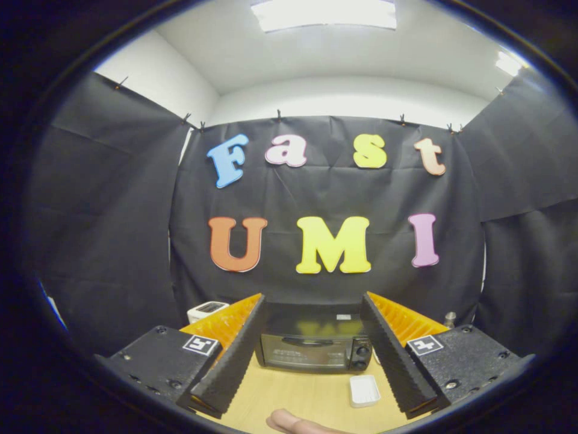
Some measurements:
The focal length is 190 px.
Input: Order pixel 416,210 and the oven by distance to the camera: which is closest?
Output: oven
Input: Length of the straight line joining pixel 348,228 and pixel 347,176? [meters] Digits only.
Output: 0.30
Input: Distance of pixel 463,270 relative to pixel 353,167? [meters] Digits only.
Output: 0.88
